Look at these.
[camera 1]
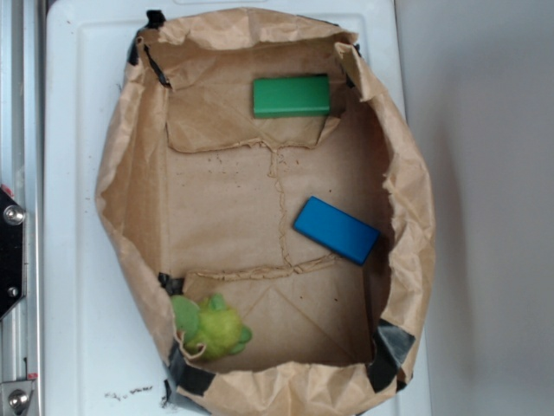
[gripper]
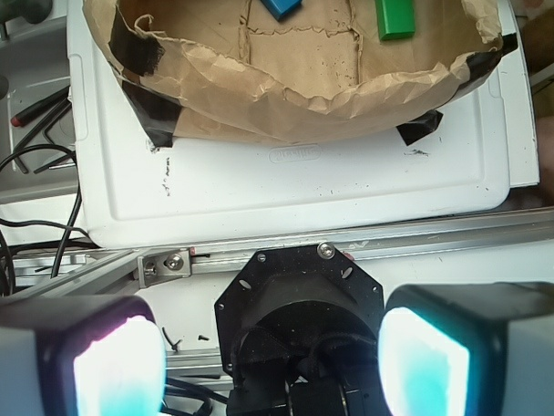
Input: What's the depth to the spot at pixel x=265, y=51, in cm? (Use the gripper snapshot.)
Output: around 28.8 cm
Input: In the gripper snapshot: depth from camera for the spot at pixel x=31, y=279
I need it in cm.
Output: around 30.5 cm
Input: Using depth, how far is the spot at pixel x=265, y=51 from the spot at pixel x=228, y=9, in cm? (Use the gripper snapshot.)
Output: around 5.7 cm
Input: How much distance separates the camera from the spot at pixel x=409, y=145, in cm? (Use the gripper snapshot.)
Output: around 30.0 cm
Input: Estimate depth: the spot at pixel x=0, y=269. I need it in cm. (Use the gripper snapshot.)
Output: around 30.2 cm
